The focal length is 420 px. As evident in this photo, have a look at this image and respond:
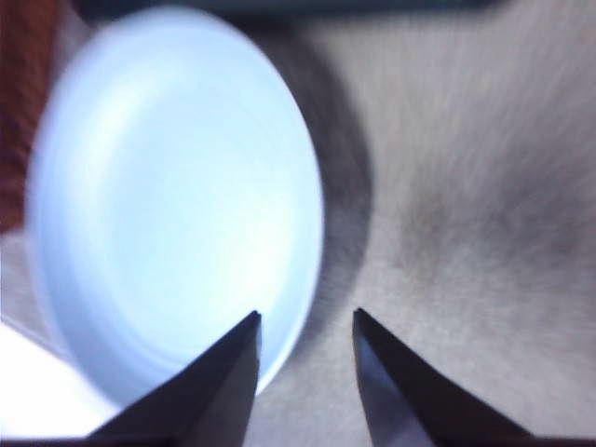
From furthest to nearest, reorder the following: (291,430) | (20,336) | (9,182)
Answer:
(20,336), (9,182), (291,430)

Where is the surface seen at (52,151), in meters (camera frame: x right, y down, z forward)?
(-0.146, -0.041, 0.244)

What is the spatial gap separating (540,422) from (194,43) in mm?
216

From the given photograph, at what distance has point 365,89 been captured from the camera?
175 millimetres

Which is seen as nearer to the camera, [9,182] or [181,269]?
[181,269]

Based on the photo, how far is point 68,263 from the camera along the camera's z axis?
0.247m

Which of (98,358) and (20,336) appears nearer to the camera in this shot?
(98,358)

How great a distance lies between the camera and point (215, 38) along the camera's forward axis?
19.6 centimetres

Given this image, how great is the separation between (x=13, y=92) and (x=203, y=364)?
249 millimetres

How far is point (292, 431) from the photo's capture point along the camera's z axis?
0.634 feet

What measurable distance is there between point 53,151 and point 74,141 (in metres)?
0.013

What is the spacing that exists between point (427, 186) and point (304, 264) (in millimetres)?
63

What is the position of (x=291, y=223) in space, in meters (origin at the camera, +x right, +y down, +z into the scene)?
(-0.006, 0.000, 0.192)

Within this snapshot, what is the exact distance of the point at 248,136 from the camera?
204 millimetres

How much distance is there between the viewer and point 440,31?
160 millimetres

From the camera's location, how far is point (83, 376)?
0.724 ft

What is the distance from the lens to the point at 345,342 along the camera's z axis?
0.180 meters

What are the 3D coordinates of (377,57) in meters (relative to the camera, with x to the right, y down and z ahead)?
(0.029, -0.067, 0.172)

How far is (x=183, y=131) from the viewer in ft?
0.735

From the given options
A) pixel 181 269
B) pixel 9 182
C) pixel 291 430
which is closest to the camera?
pixel 291 430

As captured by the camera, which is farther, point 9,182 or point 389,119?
point 9,182

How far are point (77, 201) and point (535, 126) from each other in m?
0.241

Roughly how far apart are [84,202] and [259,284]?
0.129 metres
